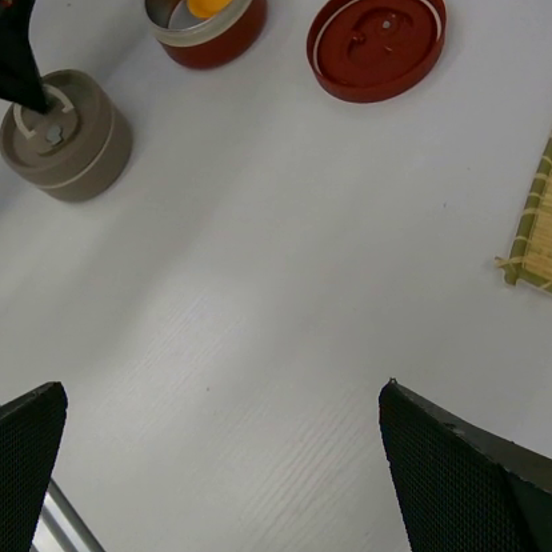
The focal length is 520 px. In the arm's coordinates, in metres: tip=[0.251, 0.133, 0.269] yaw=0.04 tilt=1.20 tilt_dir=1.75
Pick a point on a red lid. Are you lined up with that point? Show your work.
Red lid: at (372, 46)
Spot straight below the gripper: (342, 448)
Error right in the picture ≈ 0.050 m
Error up in the picture ≈ 0.342 m
Picture right, in the arm's axes = (cos(yaw), sin(yaw)) = (cos(0.04), sin(0.04)) = (0.999, 0.040)
Picture up, in the arm's axes = (-sin(yaw), cos(yaw)) = (-0.040, 0.999)
Move = error right × picture right + error up × picture up = 0.050 × (0.999, 0.040) + 0.342 × (-0.040, 0.999) = (0.036, 0.344) m
New position = tip + move = (0.251, 0.133) + (0.036, 0.344) = (0.287, 0.477) m
Length of the move = √(0.036² + 0.344²) = 0.346 m
Lined up (within 0.02 m)? 0.346 ≥ 0.02, so no
